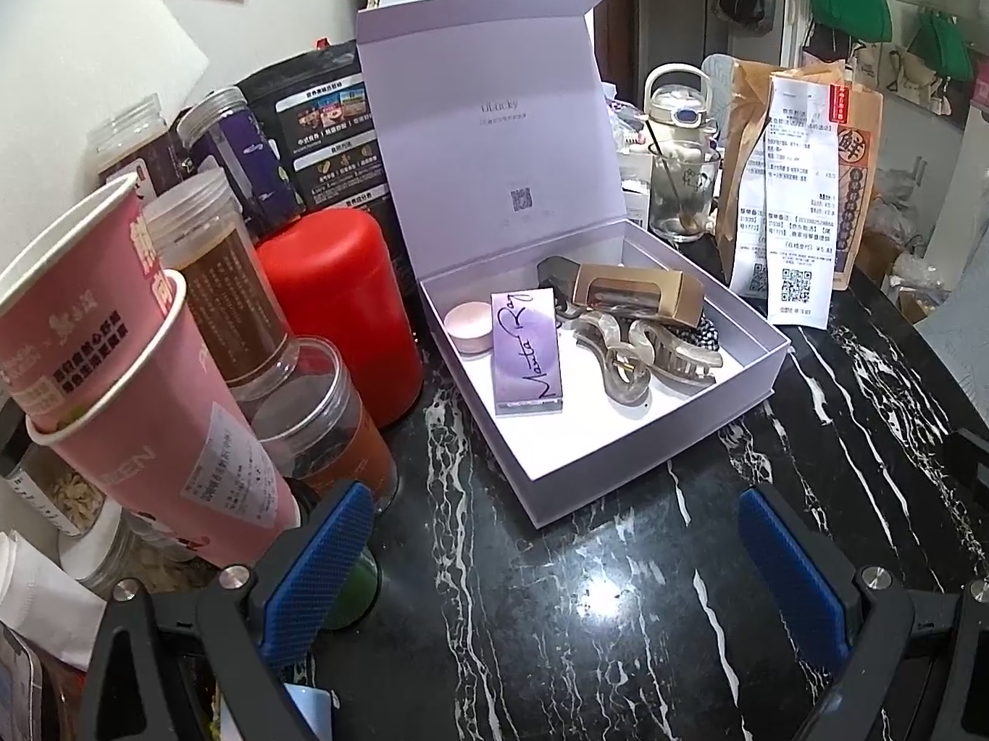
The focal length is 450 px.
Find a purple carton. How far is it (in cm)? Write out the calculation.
Location: (528, 346)
Edge pixels: (492, 355), (558, 349)
Span in pixels = sqrt((558 - 492)**2 + (355 - 349)**2) = 66 px
True span ~ 5.0 cm
Depth = focal length * true span / span in pixels = 450 * 5.0 / 66 = 34.1 cm
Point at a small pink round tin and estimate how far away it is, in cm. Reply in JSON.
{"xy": [470, 328], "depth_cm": 37.5}
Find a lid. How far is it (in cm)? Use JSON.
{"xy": [488, 111], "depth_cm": 34.6}
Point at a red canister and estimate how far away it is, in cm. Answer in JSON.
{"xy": [343, 306], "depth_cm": 25.2}
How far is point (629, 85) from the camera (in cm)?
339.3
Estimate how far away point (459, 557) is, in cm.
25.6
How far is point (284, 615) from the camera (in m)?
0.06
